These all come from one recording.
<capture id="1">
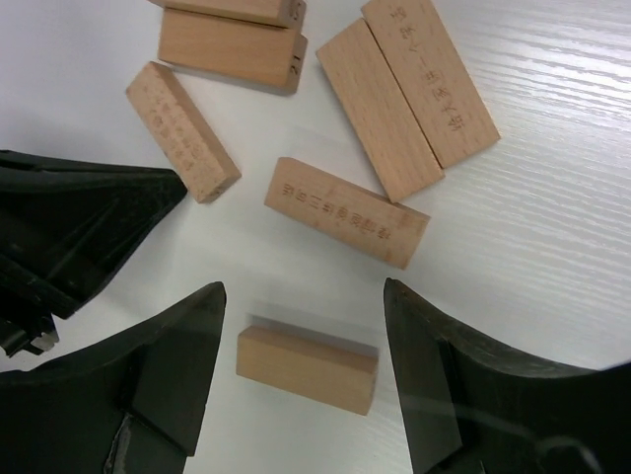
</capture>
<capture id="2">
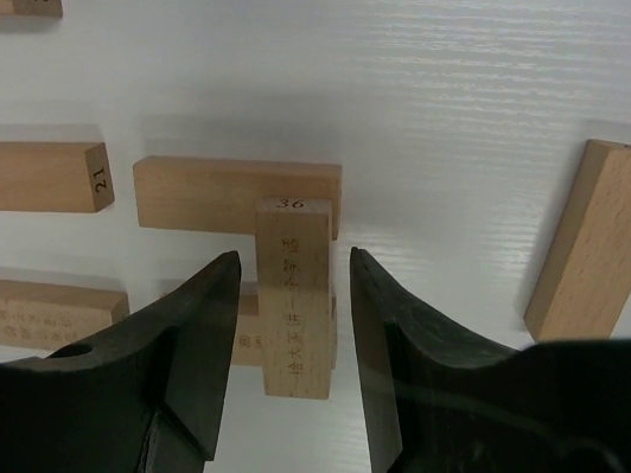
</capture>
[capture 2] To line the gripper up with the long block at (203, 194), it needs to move 3.3 cm to the left.
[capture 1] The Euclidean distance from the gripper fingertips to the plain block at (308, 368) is 6.8 cm.
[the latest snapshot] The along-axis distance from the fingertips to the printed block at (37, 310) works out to 1.0 cm.
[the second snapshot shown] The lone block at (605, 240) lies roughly 10.4 cm from the fingertips.
